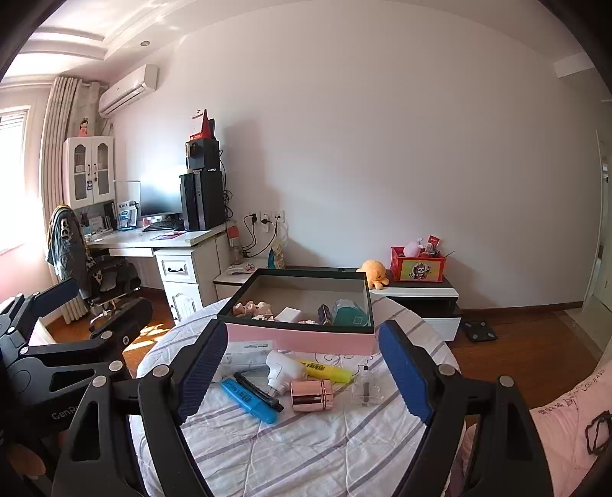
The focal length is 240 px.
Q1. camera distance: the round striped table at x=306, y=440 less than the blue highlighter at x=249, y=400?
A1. yes

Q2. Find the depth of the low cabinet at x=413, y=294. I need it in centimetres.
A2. 118.3

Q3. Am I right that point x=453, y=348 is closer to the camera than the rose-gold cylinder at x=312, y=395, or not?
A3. no

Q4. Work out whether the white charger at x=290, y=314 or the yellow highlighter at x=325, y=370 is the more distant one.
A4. white charger

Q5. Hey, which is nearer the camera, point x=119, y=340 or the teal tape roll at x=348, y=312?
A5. point x=119, y=340

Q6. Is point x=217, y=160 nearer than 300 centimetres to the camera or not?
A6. yes

